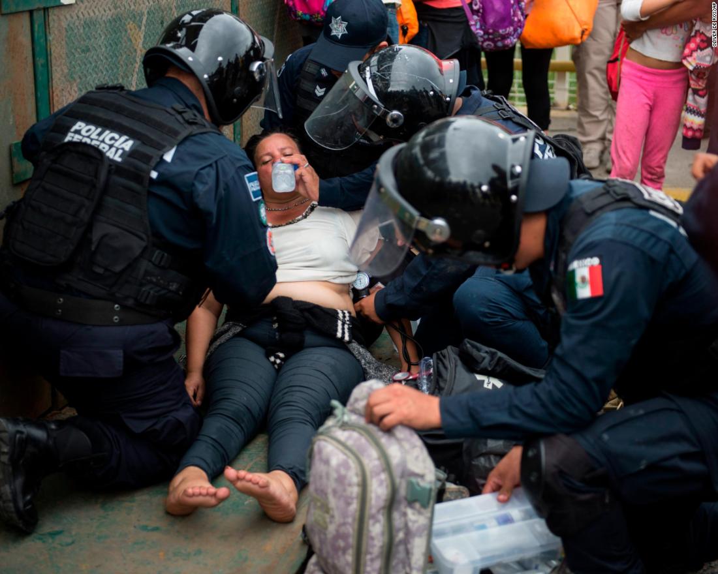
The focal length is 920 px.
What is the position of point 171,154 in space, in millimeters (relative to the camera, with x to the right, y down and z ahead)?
(-571, -404, 2814)

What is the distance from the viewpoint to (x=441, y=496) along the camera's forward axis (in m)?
2.81

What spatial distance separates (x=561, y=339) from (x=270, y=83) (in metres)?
2.00

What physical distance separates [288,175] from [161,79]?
2.78 ft

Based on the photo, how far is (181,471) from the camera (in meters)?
3.02

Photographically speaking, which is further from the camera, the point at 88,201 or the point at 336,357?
the point at 336,357

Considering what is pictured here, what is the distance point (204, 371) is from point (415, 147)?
157cm

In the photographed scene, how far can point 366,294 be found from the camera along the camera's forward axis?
404 centimetres

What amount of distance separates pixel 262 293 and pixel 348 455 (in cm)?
97

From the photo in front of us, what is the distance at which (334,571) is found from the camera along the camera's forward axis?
8.11 feet

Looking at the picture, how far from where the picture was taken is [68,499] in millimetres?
3096

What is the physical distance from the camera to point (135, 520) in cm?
300

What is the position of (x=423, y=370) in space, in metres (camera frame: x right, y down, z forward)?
(0.23, 0.31, 3.37)

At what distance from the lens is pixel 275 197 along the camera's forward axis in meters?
3.93

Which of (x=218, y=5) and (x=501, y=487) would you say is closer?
(x=501, y=487)

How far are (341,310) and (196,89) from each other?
1118mm

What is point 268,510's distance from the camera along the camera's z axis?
2.93 meters

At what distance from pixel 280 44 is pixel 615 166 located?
2242mm

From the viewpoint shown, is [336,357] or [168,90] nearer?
[168,90]

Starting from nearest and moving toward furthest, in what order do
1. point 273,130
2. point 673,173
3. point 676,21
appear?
1. point 273,130
2. point 676,21
3. point 673,173

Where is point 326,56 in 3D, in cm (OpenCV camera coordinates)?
(-14, -103, 411)

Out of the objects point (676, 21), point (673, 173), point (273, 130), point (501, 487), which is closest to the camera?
point (501, 487)

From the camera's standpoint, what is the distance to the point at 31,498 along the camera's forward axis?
2820 millimetres
